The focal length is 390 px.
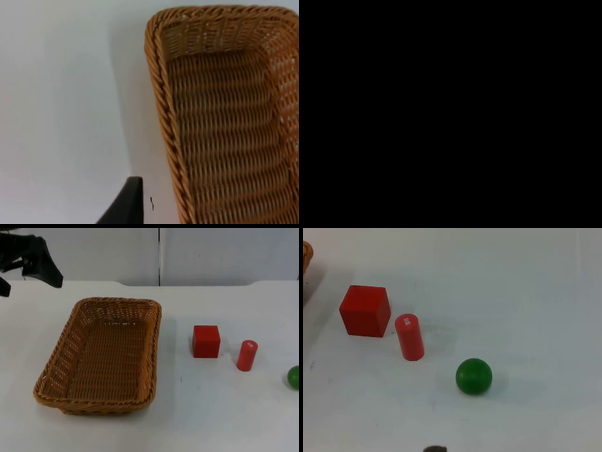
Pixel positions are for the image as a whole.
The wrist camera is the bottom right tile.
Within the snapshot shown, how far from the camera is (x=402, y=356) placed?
511 millimetres

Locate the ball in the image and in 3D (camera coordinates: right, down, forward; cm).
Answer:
(473,376), at (2.4, 4.2, 44.2)

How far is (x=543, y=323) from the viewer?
53.5cm

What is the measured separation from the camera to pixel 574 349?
0.499 metres

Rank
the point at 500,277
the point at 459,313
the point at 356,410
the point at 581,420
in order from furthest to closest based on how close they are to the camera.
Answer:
the point at 500,277, the point at 459,313, the point at 356,410, the point at 581,420

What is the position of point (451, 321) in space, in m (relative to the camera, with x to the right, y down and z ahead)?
(-0.001, -0.026, 0.551)

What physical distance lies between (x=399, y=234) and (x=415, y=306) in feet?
0.644

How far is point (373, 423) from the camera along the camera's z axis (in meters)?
0.443

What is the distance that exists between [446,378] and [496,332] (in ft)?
0.327

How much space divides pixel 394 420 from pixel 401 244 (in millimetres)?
356

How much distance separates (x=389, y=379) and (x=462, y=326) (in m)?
0.127

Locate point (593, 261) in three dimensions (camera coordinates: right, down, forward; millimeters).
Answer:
(220, -122, 623)

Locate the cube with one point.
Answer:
(364, 310)

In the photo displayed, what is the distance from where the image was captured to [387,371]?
1.625 ft

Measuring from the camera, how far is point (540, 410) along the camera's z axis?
17.28 inches

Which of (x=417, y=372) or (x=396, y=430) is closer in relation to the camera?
(x=396, y=430)

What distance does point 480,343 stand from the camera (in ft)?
1.700

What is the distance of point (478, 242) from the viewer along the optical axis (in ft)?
2.229

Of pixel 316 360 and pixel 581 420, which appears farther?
pixel 316 360
